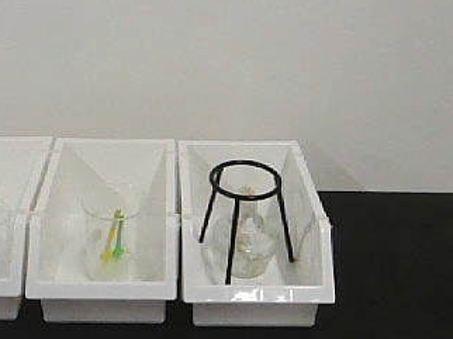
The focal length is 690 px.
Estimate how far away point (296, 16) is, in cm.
88.2
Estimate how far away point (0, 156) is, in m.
0.89
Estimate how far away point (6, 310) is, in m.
0.74
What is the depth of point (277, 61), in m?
0.91
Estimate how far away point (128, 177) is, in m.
0.90
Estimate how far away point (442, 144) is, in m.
0.96
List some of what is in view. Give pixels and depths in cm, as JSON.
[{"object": "glass beaker with spatulas", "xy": [113, 239], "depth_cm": 81.7}, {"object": "green plastic spatula", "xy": [118, 251], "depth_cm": 82.2}, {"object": "black metal tripod stand", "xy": [273, 193], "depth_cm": 90.0}, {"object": "yellow plastic spatula", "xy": [107, 255], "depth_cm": 82.4}, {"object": "round glass flask", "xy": [245, 252], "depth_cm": 82.0}]
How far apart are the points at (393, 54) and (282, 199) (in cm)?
23.9
